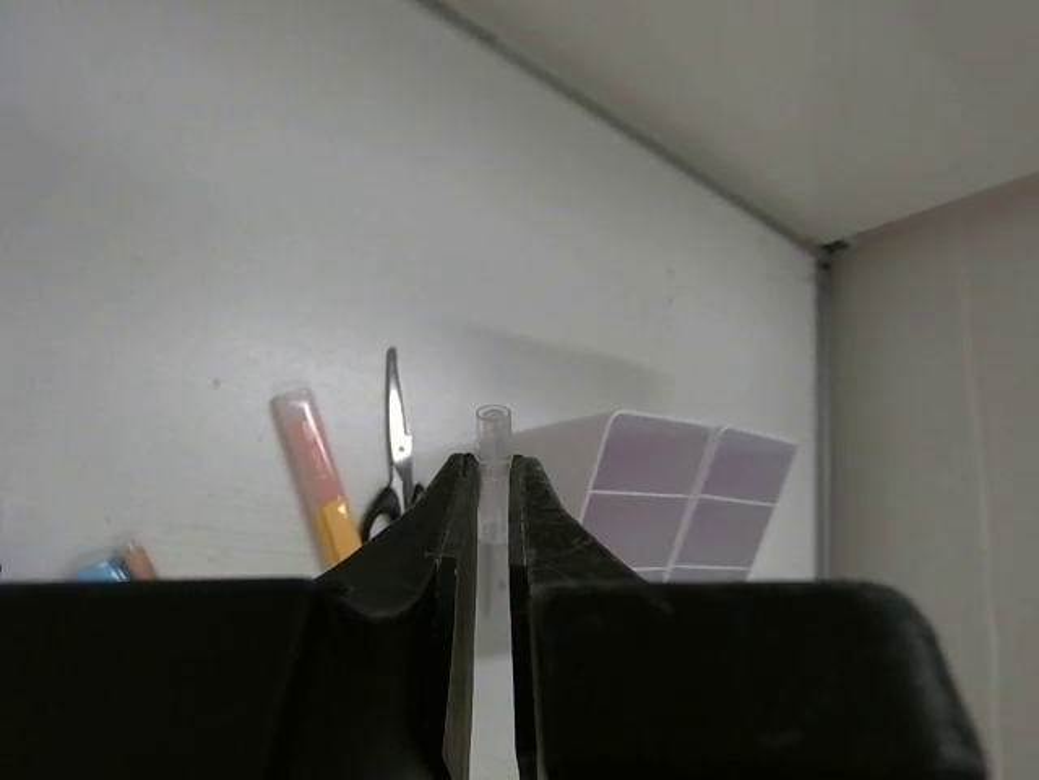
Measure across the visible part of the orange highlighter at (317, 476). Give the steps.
Real size: about 2.4 cm
Edge pixels: (297, 483), (336, 470)
Apparent size = sqrt((336 - 297)^2 + (483 - 470)^2) = 41 px
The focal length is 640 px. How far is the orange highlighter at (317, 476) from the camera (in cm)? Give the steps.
Depth = focal length * real size / apparent size = 640 * 2.4 / 41 = 37.5 cm
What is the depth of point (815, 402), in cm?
76.5
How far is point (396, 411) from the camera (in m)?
0.440
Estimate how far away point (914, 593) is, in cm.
69.0
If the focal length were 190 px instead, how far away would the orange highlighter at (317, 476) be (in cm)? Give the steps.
Depth = focal length * real size / apparent size = 190 * 2.4 / 41 = 11.1 cm
